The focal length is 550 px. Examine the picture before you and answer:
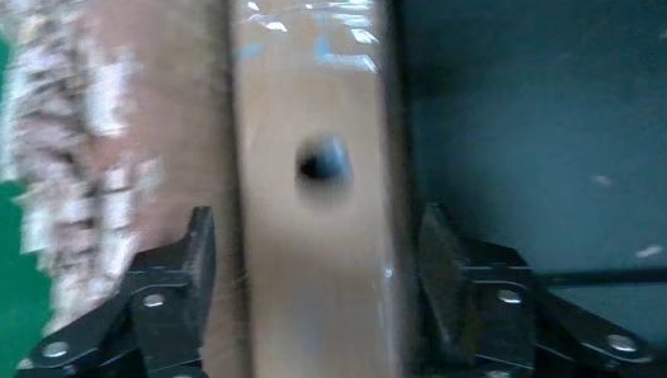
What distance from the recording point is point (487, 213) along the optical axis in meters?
0.295

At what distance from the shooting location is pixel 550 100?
0.947ft

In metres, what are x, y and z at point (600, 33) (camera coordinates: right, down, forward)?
(0.129, -0.075, 0.284)

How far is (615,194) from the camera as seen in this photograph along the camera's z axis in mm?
284

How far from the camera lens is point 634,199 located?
28.3 cm

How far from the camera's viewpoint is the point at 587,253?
0.940 ft

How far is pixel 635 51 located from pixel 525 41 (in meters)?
0.050

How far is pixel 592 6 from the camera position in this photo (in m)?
0.284

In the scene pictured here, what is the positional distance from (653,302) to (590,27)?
0.453ft

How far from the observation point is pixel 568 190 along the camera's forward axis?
288 millimetres

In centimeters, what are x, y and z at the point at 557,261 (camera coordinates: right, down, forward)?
(11.3, 3.7, 28.9)

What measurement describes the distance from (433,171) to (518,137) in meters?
0.045

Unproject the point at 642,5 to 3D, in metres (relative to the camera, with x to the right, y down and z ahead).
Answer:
(0.147, -0.087, 0.280)

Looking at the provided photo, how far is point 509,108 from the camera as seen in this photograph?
0.960ft

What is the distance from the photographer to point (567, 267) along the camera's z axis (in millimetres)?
288
